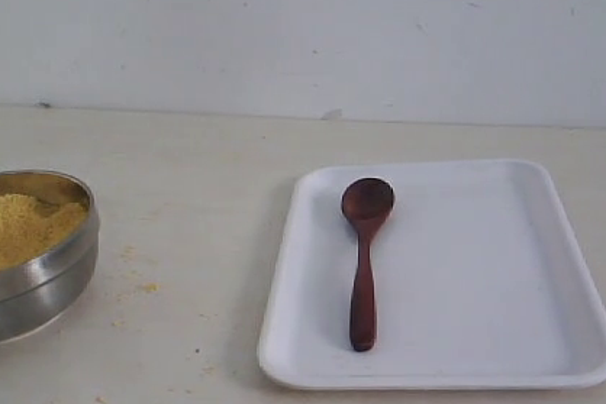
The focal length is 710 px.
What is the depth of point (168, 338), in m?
0.435
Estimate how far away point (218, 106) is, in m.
0.717
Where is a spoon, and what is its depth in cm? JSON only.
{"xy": [368, 199], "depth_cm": 52.8}
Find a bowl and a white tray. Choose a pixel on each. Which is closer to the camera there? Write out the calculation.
Bowl: at (2, 306), depth ≈ 40.1 cm
White tray: at (487, 299), depth ≈ 44.4 cm
Depths: 40.1 < 44.4
Closer: bowl
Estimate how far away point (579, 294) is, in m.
0.431
